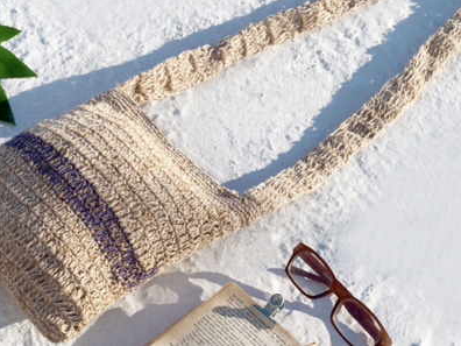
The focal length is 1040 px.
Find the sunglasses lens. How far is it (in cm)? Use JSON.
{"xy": [310, 274], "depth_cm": 107.8}
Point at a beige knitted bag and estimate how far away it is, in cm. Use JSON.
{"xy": [146, 188], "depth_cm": 103.0}
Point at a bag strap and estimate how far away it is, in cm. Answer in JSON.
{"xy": [338, 7], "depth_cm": 127.1}
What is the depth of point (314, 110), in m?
1.200
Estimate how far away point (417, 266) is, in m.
1.105
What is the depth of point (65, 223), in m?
0.993
